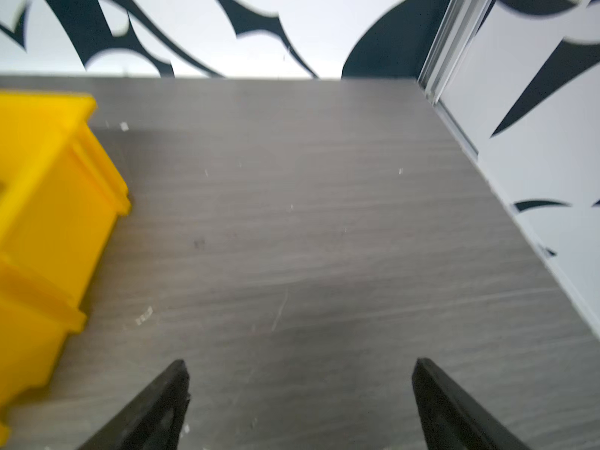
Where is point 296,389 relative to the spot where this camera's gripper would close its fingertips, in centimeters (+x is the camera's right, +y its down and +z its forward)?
(-0.3, 4.5, 6.3)

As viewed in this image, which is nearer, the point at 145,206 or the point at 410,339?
the point at 410,339

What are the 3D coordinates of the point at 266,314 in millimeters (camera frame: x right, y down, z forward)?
(-24, 60, 182)

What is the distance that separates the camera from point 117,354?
160mm

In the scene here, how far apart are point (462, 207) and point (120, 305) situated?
313 millimetres

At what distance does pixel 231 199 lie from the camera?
0.782 ft

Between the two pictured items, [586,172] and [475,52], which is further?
[475,52]

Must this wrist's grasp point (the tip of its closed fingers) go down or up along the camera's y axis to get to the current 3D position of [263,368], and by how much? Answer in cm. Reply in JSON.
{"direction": "down", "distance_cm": 3.6}

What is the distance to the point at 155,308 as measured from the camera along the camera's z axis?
0.18 meters

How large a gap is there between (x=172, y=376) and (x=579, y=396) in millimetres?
255

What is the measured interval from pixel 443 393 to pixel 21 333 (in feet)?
0.63

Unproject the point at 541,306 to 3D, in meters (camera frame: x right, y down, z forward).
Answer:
(0.199, 0.063, 0.202)

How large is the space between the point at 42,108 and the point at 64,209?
0.07 m

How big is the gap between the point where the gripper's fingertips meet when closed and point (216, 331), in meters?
0.10

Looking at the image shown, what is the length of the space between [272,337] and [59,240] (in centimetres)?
14.1

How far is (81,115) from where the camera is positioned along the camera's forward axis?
16.3 centimetres

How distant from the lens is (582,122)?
0.24 metres

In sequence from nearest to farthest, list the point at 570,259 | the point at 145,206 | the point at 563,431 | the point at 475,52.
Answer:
1. the point at 563,431
2. the point at 145,206
3. the point at 570,259
4. the point at 475,52

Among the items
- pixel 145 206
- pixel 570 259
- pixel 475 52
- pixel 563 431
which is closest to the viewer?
pixel 563 431

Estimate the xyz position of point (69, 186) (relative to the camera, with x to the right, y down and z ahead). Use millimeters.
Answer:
(-143, -22, 159)

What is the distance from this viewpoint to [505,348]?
18.1 cm

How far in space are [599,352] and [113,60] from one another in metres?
0.60

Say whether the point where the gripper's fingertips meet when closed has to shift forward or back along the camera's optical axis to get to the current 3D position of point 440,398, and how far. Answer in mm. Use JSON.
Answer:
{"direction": "back", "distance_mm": 17}

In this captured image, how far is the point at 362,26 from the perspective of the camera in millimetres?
359

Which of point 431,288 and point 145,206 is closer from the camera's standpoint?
point 431,288

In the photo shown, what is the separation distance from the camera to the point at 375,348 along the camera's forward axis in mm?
173

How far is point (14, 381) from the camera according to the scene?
0.417ft
